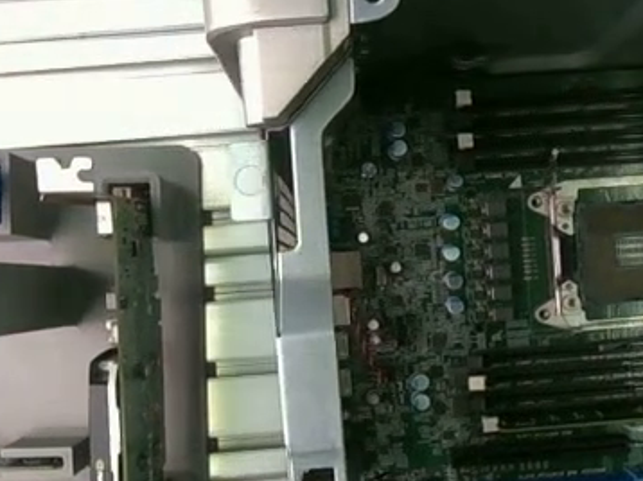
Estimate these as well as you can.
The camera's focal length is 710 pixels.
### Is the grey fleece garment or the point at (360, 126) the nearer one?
I can't see the grey fleece garment here.

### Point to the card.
(133, 374)

